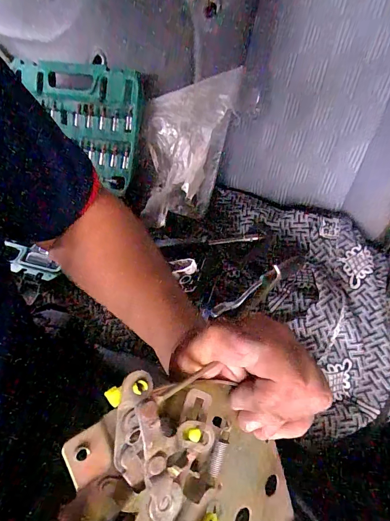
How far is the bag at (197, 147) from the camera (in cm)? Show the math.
Edges: (242, 66), (150, 225)
True size ≈ 28.2 cm
Apparent size = sqrt((242 - 150)^2 + (225 - 66)^2) = 184 px
Focal length ≈ 310 px
Distance from the camera = focal length * true size / apparent size = 310 * 28.2 / 184 = 47.5 cm
